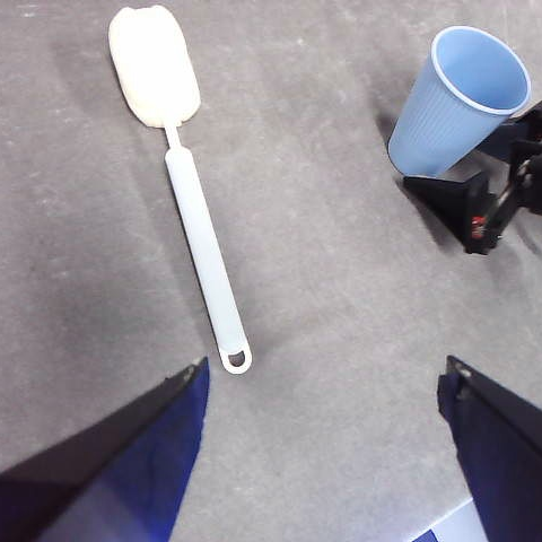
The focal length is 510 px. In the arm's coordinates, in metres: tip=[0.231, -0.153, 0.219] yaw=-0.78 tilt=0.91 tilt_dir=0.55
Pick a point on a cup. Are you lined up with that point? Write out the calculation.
Cup: at (472, 84)
Spot straight below the gripper: (225, 482)
Offset right in the image: about 0.169 m
Offset up in the image: about 0.310 m
Image right, in the arm's axes = (cos(yaw), sin(yaw)) = (cos(-0.78), sin(-0.78)) = (0.711, -0.703)
Image up, in the arm's axes = (-sin(yaw), cos(yaw)) = (0.703, 0.711)
Move = offset right * image right + offset up * image up = 0.169 * (0.711, -0.703) + 0.310 * (0.703, 0.711) = (0.338, 0.102) m
Goal = tip + move = (0.231, -0.153) + (0.338, 0.102) = (0.569, -0.051) m
Distance to move = sqrt(0.338^2 + 0.102^2) = 0.353 m
Lined up (within 0.02 m)? 0.353 >= 0.02, so no
